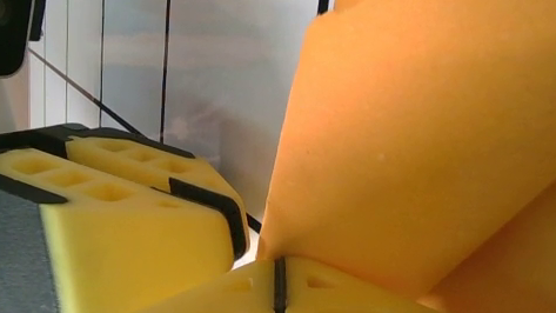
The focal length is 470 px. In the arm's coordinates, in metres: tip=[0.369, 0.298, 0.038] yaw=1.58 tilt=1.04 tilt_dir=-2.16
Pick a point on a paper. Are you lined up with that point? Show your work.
Paper: pixel (460, 132)
Going straight down, the gripper lands at: (371, 262)
Gap right in the picture ≈ 0.034 m
Gap up in the picture ≈ 0.030 m
Picture right, in the arm's axes = (cos(yaw), sin(yaw)) = (cos(1.58), sin(1.58)) = (-0.009, 1.000)
Picture up, in the arm's axes = (-sin(yaw), cos(yaw)) = (-1.000, -0.009)
Move = gap right × picture right + gap up × picture up = 0.034 × (-0.009, 1.000) + 0.030 × (-1.000, -0.009) = (-0.030, 0.034) m
Goal = tip + move = (0.369, 0.298) + (-0.030, 0.034) = (0.339, 0.332) m
Distance to move = √((-0.030)² + 0.034²) = 0.045 m
Lined up (within 0.02 m)? 0.045 ≥ 0.02, so no
